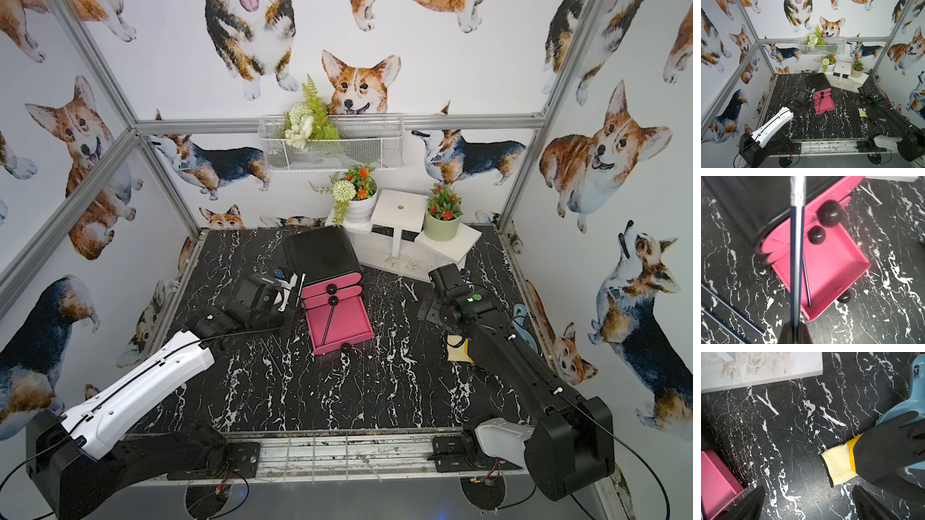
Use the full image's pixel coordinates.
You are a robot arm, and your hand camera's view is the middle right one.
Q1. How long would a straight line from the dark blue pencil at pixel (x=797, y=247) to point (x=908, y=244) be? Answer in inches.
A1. 15.7 inches.

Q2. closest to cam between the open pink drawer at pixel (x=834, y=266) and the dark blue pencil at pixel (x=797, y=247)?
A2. The dark blue pencil.

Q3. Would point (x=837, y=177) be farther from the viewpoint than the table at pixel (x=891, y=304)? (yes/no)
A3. No.

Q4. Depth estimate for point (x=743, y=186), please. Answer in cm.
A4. 10.4 centimetres.

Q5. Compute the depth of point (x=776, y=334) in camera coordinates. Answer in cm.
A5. 24.5 centimetres.

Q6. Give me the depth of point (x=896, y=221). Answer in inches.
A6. 14.9 inches.

